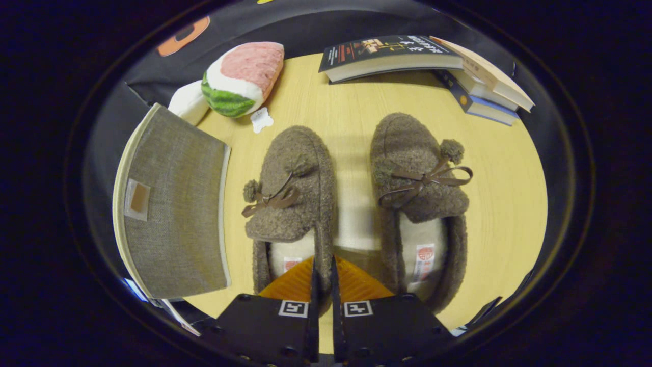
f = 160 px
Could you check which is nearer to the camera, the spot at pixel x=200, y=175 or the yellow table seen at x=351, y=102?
The spot at pixel x=200, y=175 is closer.
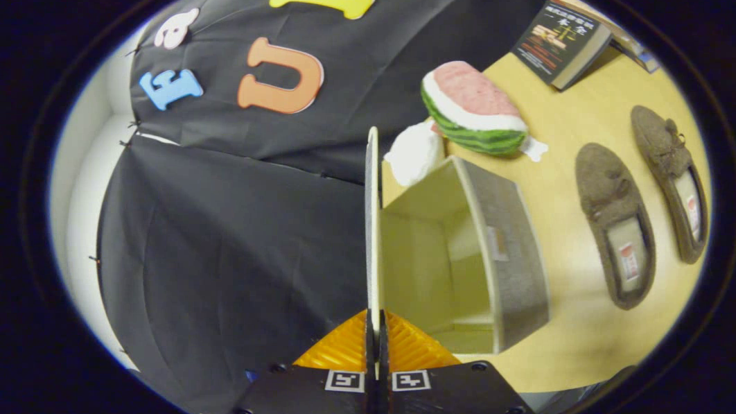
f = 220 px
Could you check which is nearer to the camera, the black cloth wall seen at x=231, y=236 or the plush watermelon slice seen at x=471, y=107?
The plush watermelon slice is closer.
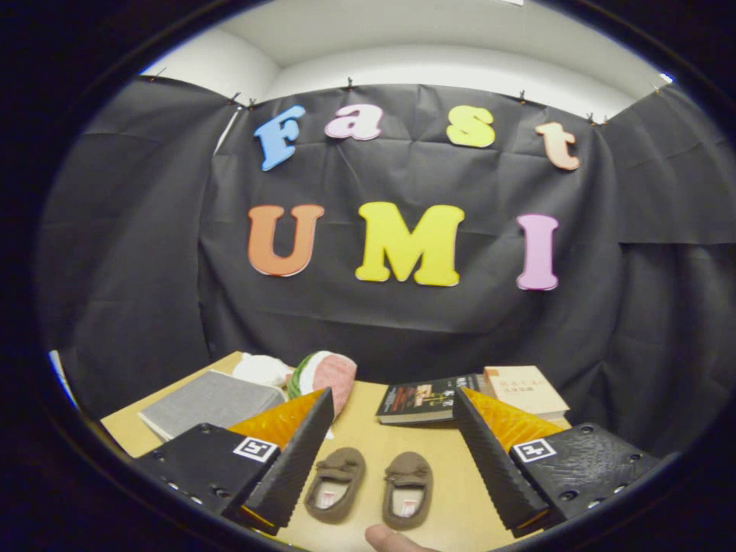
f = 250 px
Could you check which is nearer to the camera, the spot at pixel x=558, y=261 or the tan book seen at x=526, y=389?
The tan book seen at x=526, y=389 is closer.
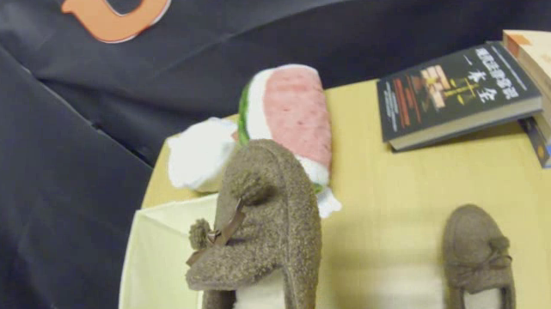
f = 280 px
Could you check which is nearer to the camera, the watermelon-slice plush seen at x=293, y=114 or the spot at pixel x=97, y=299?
The watermelon-slice plush seen at x=293, y=114 is closer.
